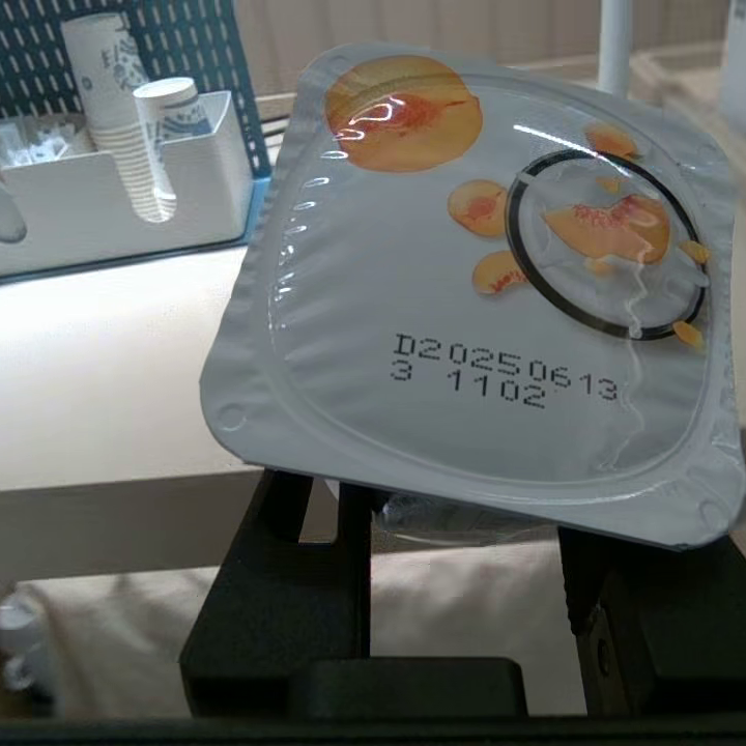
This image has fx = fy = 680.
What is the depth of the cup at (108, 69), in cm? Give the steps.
Real span ≈ 5.9 cm
Opposite edges: (75, 79), (140, 60)
Apparent span = sqrt((140 - 75)^2 + (79 - 60)^2) = 68 px
Distance = focal length * real span / apparent span = 680 * 5.9 / 68 = 59.0 cm
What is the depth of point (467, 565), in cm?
68.4
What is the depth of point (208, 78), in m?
0.664
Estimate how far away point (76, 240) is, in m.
0.620
